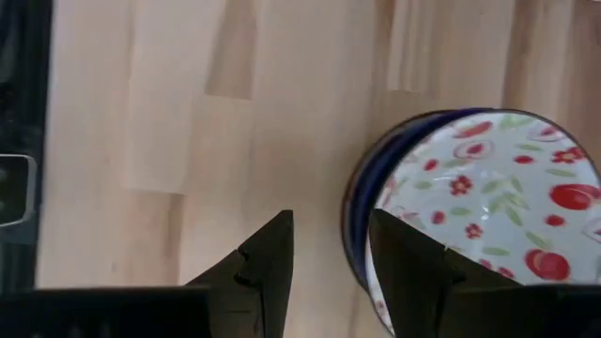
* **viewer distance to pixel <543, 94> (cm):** 22.5
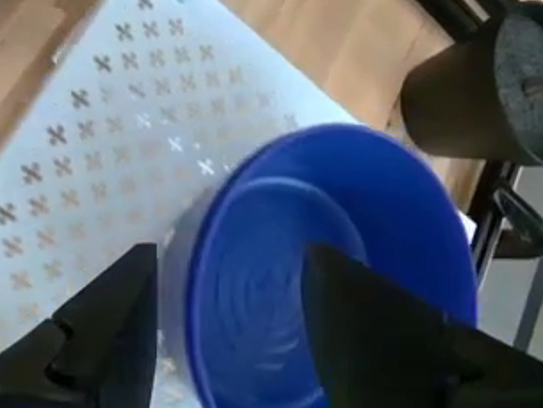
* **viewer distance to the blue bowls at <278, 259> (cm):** 23.7
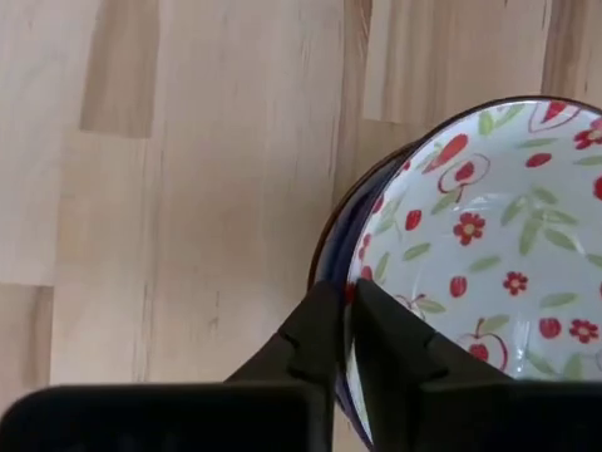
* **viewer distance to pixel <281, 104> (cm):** 18.6
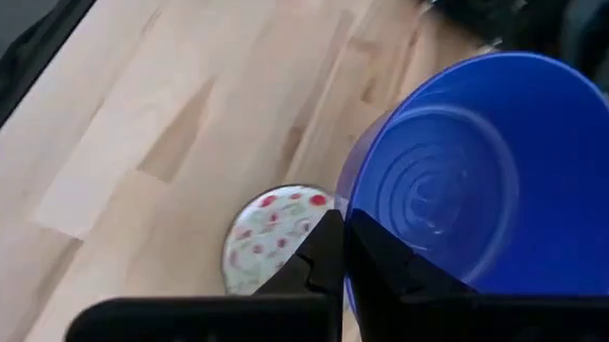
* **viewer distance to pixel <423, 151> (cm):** 15.4
